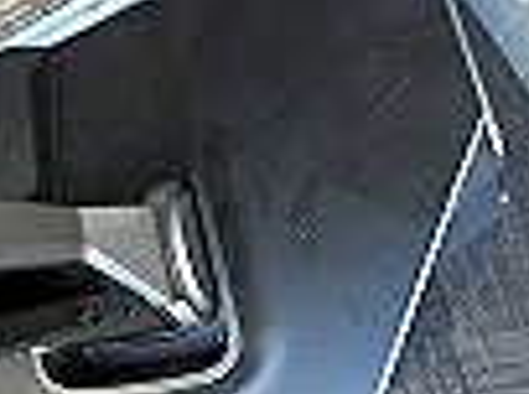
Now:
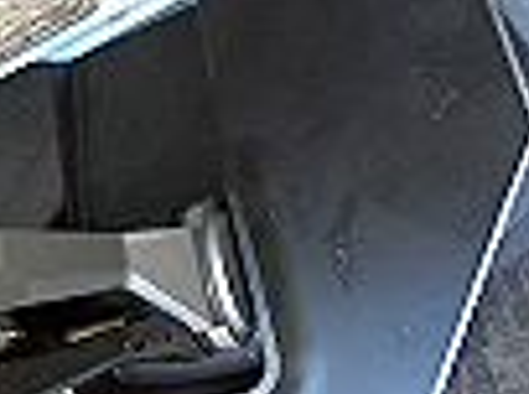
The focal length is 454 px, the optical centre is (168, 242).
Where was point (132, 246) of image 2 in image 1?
[89, 220]
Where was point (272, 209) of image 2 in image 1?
[236, 190]
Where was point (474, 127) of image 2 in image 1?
[428, 109]
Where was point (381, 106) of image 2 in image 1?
[341, 90]
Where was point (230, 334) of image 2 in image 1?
[194, 312]
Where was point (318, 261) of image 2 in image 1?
[280, 240]
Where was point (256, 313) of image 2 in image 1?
[220, 293]
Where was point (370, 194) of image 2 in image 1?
[330, 175]
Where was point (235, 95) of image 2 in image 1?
[203, 80]
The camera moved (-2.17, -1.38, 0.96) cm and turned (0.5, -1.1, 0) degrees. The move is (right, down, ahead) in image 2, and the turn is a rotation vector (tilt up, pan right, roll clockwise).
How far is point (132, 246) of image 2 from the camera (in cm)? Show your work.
Same point in image 1: (89, 220)
Lens distortion: small
Without the rotation = (89, 220) rotated by (-0.5, 1.1, 0) degrees = (98, 224)
Shift in x = 98 - 132 = -34 px
Pixels from centre = 98 - 168 = -70 px
Depth = (focal length · move right - pixels from centre · move ahead) / shift = (454 · (-2.17) - (-70) · 0.96) / (-34) = (-985.18 - (-67.2)) / (-34) = -917.98 / (-34) = 27.0 cm
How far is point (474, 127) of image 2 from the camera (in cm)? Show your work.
Same point in image 1: (428, 109)
Lens distortion: small
Without the rotation = (428, 109) rotated by (-0.5, 1.1, 0) degrees = (439, 112)
Shift in x = 439 - 474 = -35 px
Pixels from centre = 439 - 168 = 271 px
Depth = (focal length · move right - pixels from centre · move ahead) / shift = (454 · (-2.17) - 271 · 0.96) / (-35) = (-985.18 - 260.16) / (-35) = -1245.34 / (-35) = 35.6 cm
